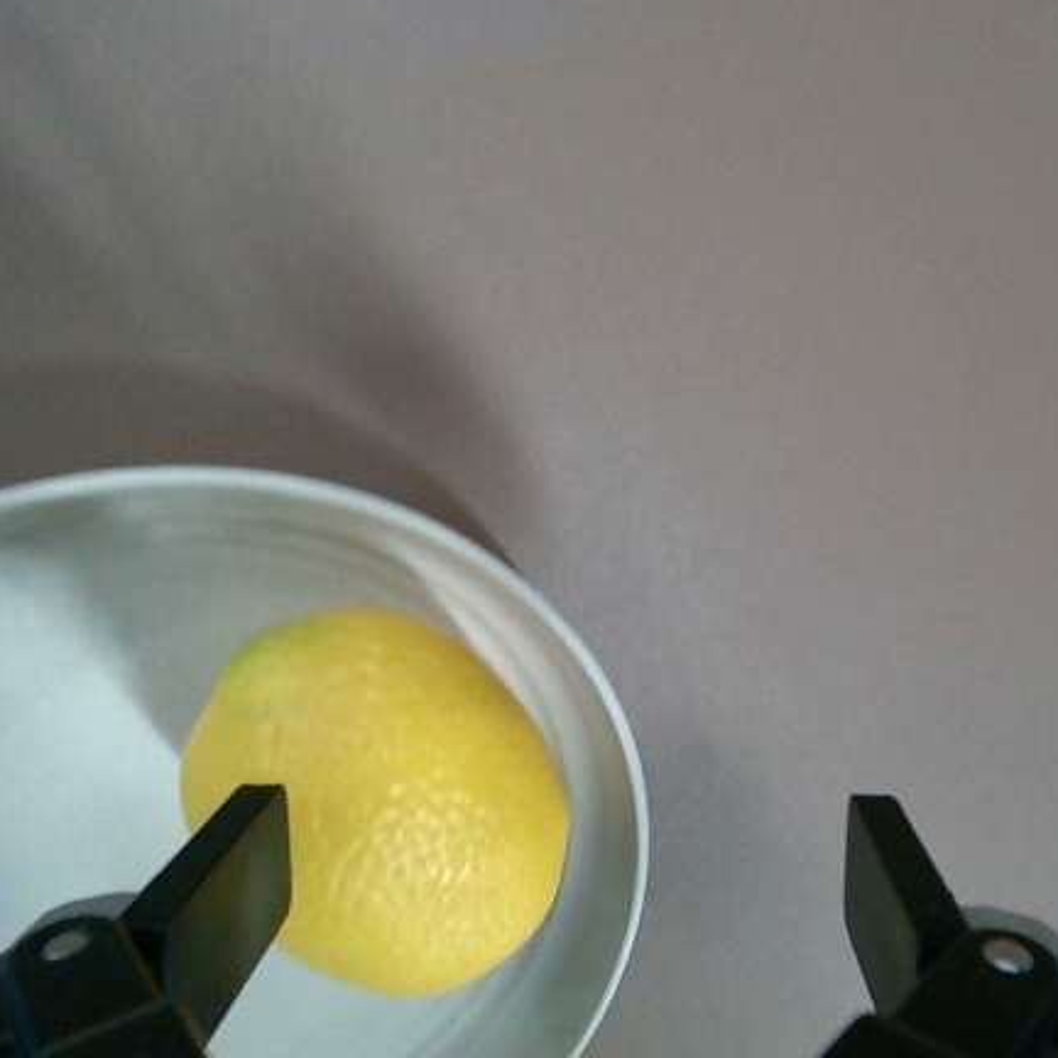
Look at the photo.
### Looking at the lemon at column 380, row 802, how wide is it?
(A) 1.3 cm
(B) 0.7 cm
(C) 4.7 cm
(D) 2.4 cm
C

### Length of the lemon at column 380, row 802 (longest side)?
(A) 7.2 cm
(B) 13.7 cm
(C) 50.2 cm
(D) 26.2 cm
A

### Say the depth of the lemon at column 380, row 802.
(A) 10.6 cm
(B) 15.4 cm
B

